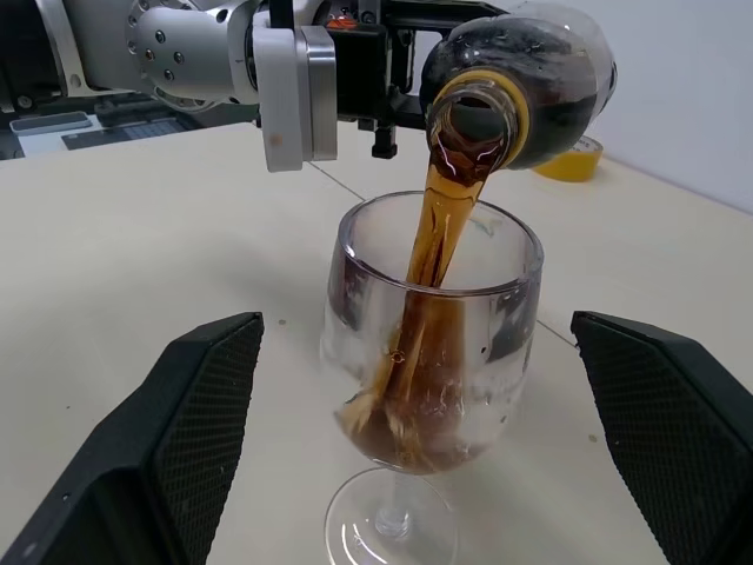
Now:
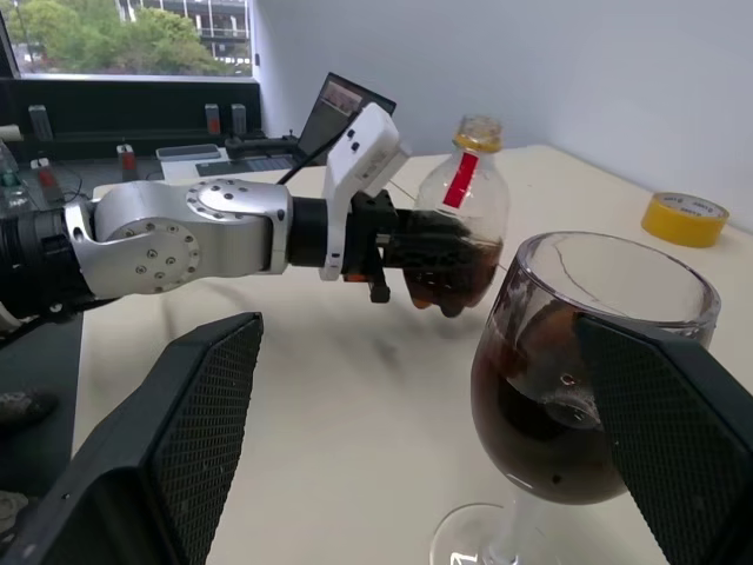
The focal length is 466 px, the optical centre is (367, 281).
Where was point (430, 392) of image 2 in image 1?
[304, 377]
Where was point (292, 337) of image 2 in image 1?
[151, 334]
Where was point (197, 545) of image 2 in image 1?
on the gripper
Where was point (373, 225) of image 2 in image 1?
moved
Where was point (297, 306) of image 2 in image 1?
[159, 298]
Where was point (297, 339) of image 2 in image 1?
[156, 336]
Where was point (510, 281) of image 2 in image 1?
moved
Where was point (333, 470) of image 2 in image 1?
hidden
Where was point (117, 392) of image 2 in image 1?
out of view
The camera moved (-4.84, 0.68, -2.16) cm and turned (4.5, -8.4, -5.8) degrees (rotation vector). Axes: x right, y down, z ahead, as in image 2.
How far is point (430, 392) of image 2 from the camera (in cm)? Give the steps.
In image 1: (304, 377)
Lens distortion: small
Corrected for the turn = (304, 377) rotated by (-4.5, 8.4, 5.8) degrees = (361, 411)
Disparity in x = 361 − 430 = -69 px
Pixels from centre = 361 − 367 = -6 px
Depth = (focal length × move right − pixels from centre × move ahead) ÷ disparity = (466 × (-4.84) − (-6) × (-2.16)) ÷ (-69) = (-2255.44 − 12.96) ÷ (-69) = -2268.4 ÷ (-69) = 32.9 cm
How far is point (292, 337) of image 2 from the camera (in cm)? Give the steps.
In image 1: (151, 334)
Lens distortion: small
Corrected for the turn = (151, 334) rotated by (-4.5, 8.4, 5.8) degrees = (222, 350)
Disparity in x = 222 − 292 = -70 px
Pixels from centre = 222 − 367 = -145 px
Depth = (focal length × move right − pixels from centre × move ahead) ÷ disparity = (466 × (-4.84) − (-145) × (-2.16)) ÷ (-70) = (-2255.44 − 313.2) ÷ (-70) = -2568.64 ÷ (-70) = 36.7 cm
